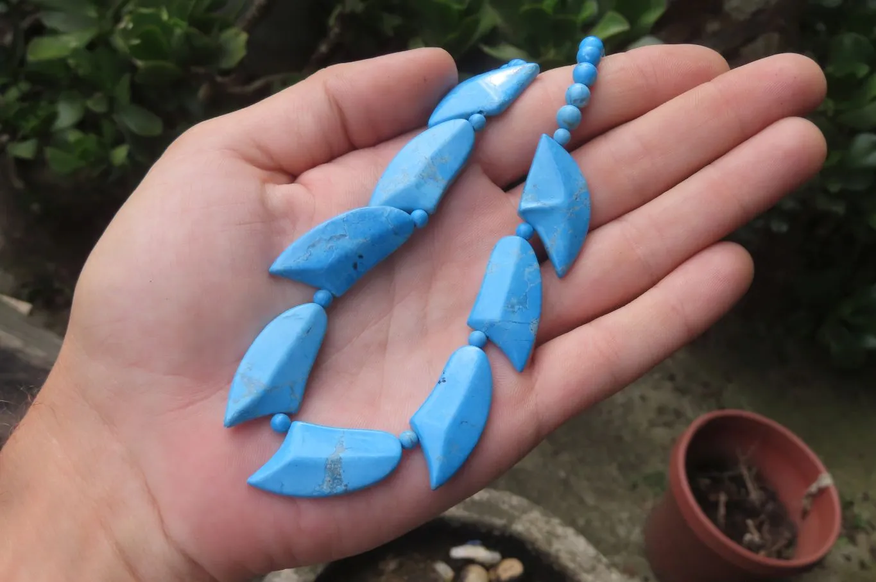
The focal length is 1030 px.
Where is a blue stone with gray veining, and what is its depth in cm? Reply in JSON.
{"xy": [328, 460], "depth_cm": 23.2}
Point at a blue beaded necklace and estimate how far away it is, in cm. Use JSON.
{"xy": [379, 240], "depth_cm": 24.9}
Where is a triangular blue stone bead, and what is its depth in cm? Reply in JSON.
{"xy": [556, 203], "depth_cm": 25.1}
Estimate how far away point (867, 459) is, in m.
0.356
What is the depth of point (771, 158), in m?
0.245
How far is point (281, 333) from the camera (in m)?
0.240
